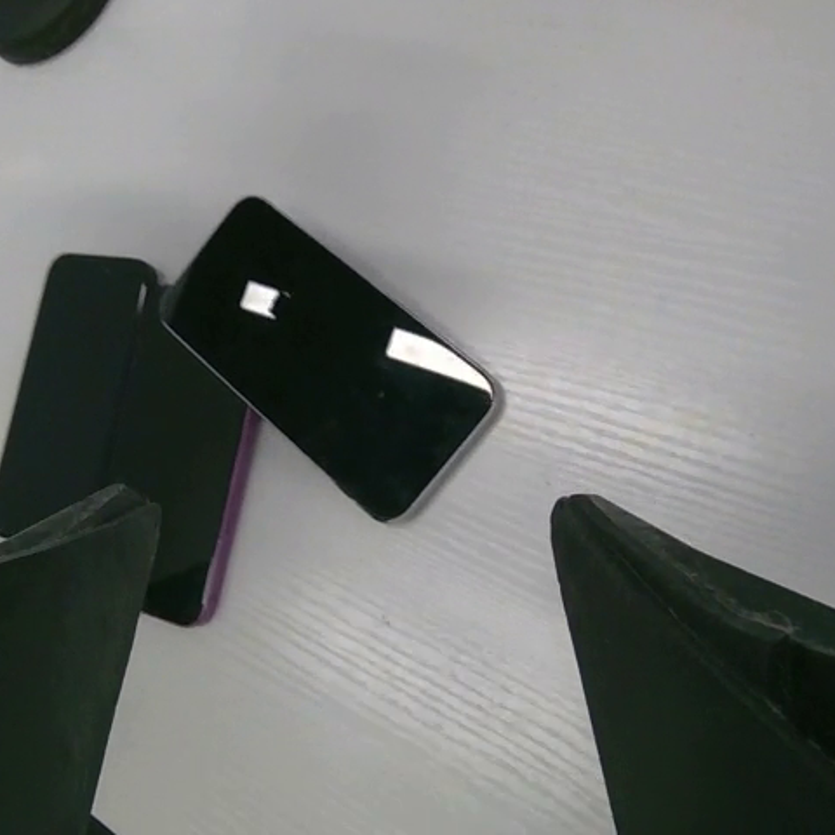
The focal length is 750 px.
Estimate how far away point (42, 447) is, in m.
0.37
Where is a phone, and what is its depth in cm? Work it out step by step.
Pixel: (378, 399)
Edges: (270, 422), (381, 292)
Size in pixels = √((381 - 270)² + (422 - 292)²) = 171 px
Actual size ≈ 7.1 cm
Distance = focal length × actual size / size in pixels = 750 × 7.1 / 171 = 31.1 cm
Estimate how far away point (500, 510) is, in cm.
27.7
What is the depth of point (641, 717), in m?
0.10
